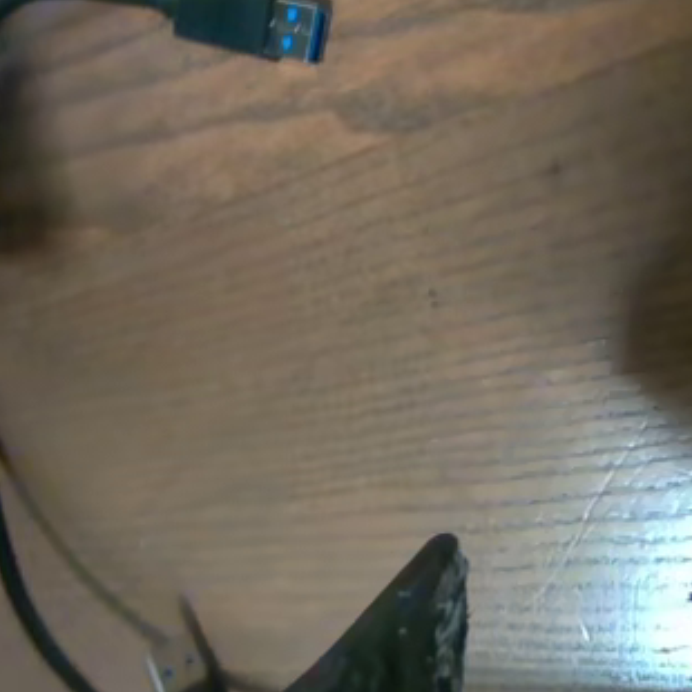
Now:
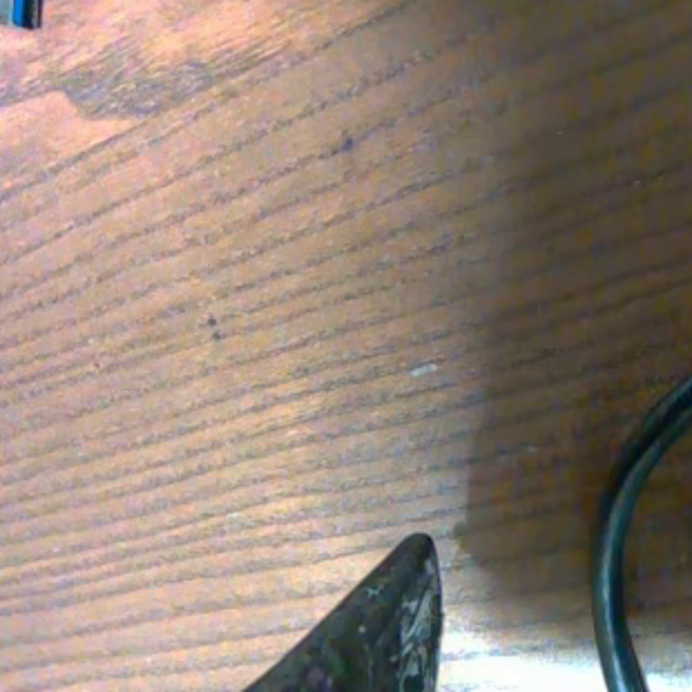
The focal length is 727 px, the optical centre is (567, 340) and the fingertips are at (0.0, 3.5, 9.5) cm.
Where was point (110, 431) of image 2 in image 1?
[341, 371]
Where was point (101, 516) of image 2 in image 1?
[327, 435]
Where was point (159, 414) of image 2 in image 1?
[382, 360]
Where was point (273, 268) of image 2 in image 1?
[485, 257]
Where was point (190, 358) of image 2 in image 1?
[412, 320]
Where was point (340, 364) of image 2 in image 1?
[531, 334]
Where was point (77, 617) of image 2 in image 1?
[298, 509]
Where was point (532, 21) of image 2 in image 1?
out of view
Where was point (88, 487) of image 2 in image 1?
[319, 412]
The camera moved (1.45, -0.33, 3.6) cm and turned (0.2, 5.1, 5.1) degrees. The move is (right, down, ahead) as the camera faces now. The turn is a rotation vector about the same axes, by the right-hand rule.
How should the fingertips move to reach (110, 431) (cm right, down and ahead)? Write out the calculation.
Same point in image 1: (341, 371)
Lens distortion: small
With the camera's turn undone = (341, 371) rotated by (-0.2, -5.1, -5.1) degrees = (272, 398)
Parallax in x = 272 - 110 = 162 px
Pixels from centre = 272 - 567 = -295 px
Depth = (focal length · move right - pixels from centre · move ahead) / parallax = (727 · 1.45 - (-295) · 3.6) / 162 = (1054.15 - (-1062)) / 162 = 2116.15 / 162 = 13.1 cm
Right of the camera = (x - centre x) · depth / focal length = (110 - 567) · 13.1 / 727 = -8.2 cm
Down from the camera = (y - centre y) · depth / focal length = (431 - 340) · 13.1 / 727 = 1.6 cm
Offset = (right, down, depth) - fingertips = (-8.2, 1.6, 13.1) - (0.0, 3.5, 9.5) = (-8.2, -1.9, 3.6) cm
Would the fingertips close on that exact spot? no
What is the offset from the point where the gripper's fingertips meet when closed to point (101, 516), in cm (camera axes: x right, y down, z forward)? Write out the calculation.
Same point in image 1: (327, 435)
Lens distortion: small
With the camera's turn undone = (327, 435) rotated by (-0.2, -5.1, -5.1) degrees = (263, 465)
Parallax in x = 263 - 101 = 162 px
Pixels from centre = 263 - 567 = -304 px
Depth = (focal length · move right - pixels from centre · move ahead) / parallax = (727 · 1.45 - (-304) · 3.6) / 162 = (1054.15 - (-1094.4)) / 162 = 2148.55 / 162 = 13.3 cm
Right of the camera = (x - centre x) · depth / focal length = (101 - 567) · 13.3 / 727 = -8.5 cm
Down from the camera = (y - centre y) · depth / focal length = (516 - 340) · 13.3 / 727 = 3.2 cm
Offset = (right, down, depth) - fingertips = (-8.5, 3.2, 13.3) - (0.0, 3.5, 9.5) = (-8.5, -0.3, 3.8) cm
Would the fingertips close on that exact spot? no
